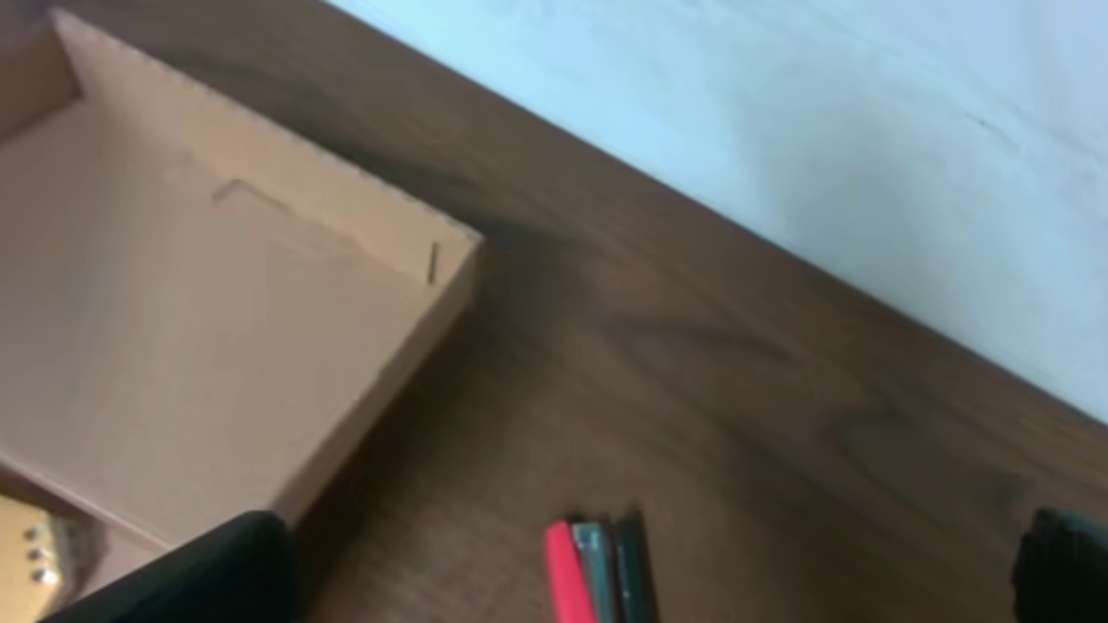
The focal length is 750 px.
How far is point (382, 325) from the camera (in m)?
0.290
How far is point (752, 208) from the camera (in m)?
0.450
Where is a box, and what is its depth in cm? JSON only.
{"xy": [196, 290], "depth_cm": 27.8}
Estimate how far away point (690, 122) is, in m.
0.422
